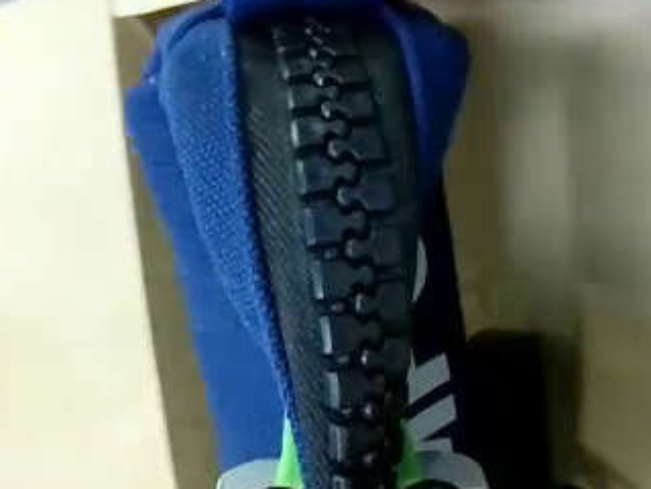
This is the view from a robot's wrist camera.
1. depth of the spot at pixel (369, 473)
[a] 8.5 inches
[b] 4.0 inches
[b] 4.0 inches
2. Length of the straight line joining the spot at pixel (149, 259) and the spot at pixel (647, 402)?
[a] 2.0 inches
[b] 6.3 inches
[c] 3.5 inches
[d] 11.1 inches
[b] 6.3 inches
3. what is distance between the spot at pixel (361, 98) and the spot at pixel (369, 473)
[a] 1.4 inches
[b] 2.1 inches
[b] 2.1 inches
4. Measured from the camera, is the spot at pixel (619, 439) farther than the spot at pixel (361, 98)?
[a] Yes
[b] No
[a] Yes
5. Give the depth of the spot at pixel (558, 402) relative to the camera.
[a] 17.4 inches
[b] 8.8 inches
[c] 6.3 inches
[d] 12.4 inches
[b] 8.8 inches
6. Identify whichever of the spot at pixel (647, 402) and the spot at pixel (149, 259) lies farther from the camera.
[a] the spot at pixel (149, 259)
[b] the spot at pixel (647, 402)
[a] the spot at pixel (149, 259)
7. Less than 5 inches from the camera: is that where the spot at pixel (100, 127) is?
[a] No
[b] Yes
[a] No
